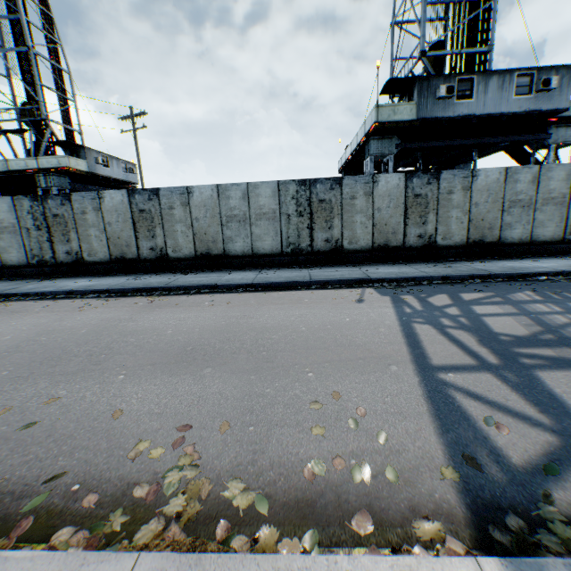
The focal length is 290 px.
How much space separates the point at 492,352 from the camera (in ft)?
13.7

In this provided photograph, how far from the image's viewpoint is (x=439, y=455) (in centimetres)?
245

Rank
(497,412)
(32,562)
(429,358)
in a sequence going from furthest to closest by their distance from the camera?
1. (429,358)
2. (497,412)
3. (32,562)

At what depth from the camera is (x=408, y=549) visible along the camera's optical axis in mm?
1770

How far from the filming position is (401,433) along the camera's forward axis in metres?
2.72

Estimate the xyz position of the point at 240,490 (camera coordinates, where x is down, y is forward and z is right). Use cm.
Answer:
(159, 222, -35)

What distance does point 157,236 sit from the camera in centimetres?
1190

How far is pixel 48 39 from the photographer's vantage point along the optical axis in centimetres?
2452

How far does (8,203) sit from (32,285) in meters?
4.29

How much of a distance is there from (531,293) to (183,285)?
9613mm

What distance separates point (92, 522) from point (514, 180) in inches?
570

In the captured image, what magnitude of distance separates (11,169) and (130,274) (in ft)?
55.0

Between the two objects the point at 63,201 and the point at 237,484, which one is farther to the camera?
the point at 63,201

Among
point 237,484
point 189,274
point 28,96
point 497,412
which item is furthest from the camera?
point 28,96

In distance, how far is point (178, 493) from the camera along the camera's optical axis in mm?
2215

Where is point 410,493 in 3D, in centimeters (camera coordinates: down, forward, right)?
(155, 212, 93)

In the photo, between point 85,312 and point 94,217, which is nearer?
point 85,312

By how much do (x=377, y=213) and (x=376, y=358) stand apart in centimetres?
842

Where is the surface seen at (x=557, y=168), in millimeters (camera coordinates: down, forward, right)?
(-4369, 10633, 10118)

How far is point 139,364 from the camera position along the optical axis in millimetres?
4383

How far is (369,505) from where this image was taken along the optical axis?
6.73 feet

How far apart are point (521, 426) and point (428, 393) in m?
0.84

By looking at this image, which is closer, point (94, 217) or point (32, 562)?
point (32, 562)
